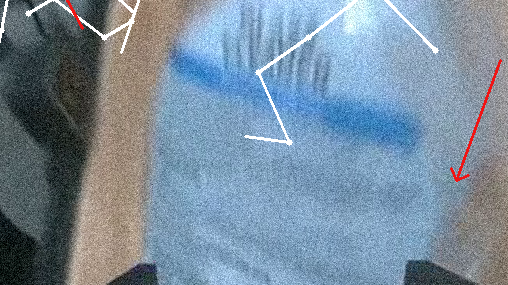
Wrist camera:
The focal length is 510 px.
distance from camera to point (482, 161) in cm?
25.9 cm
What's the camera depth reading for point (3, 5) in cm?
171.3 cm
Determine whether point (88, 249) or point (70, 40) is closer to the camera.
point (88, 249)
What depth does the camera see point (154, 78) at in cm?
33.6 cm
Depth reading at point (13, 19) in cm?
167.6 cm
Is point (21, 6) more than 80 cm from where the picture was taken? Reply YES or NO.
YES
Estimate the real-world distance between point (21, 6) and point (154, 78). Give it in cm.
159.8 cm
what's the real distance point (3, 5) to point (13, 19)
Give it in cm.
8.2 cm
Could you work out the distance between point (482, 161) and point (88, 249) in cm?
20.8 cm
